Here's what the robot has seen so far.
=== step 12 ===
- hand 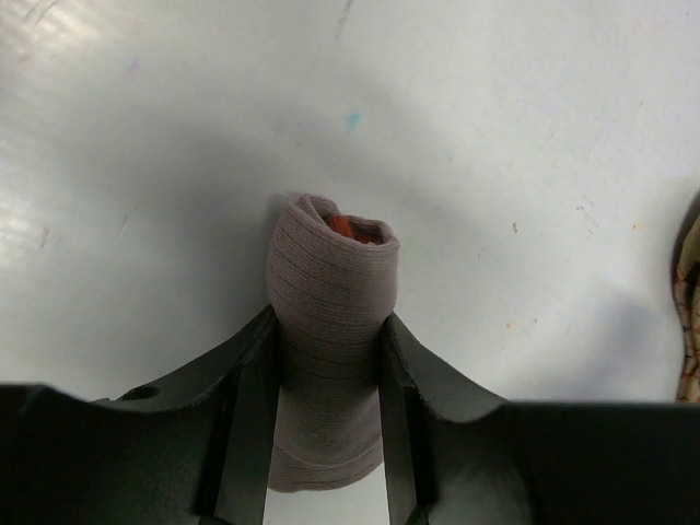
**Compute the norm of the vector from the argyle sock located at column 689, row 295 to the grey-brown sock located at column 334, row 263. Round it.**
Close to 32 centimetres.

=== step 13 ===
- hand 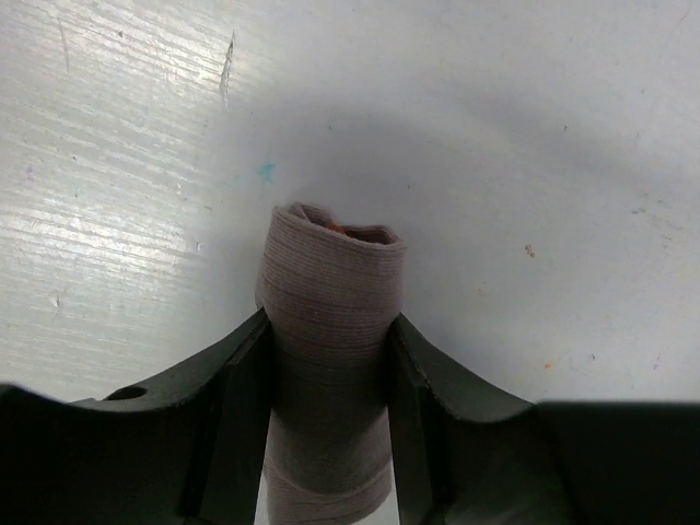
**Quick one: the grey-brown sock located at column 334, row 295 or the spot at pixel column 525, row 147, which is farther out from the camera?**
the spot at pixel column 525, row 147

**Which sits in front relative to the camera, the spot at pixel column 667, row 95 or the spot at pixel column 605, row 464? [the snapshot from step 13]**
The spot at pixel column 605, row 464 is closer to the camera.

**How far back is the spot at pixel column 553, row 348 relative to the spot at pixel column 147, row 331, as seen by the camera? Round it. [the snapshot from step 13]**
The gap is 3 centimetres.

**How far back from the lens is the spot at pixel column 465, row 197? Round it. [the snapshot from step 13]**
Around 15 centimetres.

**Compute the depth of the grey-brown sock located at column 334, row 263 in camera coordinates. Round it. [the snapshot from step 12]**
That's 12 centimetres.

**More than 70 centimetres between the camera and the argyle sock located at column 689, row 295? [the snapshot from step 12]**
No

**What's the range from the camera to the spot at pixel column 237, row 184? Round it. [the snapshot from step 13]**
Close to 13 centimetres.

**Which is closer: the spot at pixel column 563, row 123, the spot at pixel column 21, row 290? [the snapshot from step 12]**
the spot at pixel column 21, row 290

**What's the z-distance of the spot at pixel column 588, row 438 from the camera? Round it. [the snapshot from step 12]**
It's roughly 3 centimetres from the lens.

